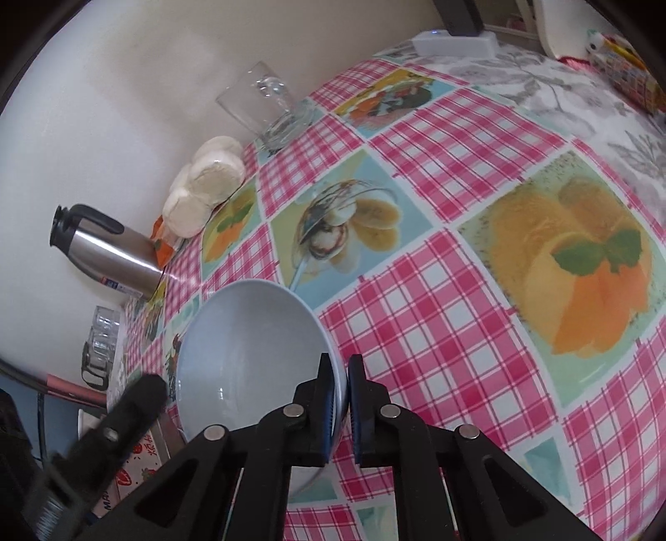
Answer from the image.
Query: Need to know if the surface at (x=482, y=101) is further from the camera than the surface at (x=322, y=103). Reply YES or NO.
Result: NO
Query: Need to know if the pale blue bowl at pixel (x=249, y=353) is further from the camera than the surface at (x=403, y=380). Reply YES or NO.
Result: YES
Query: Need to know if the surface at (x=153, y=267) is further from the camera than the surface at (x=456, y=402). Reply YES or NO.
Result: YES
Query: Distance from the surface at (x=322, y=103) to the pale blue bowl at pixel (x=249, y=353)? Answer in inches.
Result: I get 13.7 inches.
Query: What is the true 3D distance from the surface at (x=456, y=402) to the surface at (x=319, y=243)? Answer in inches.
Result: It comes to 5.7 inches.
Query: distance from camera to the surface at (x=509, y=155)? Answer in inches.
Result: Estimated at 5.0 inches.
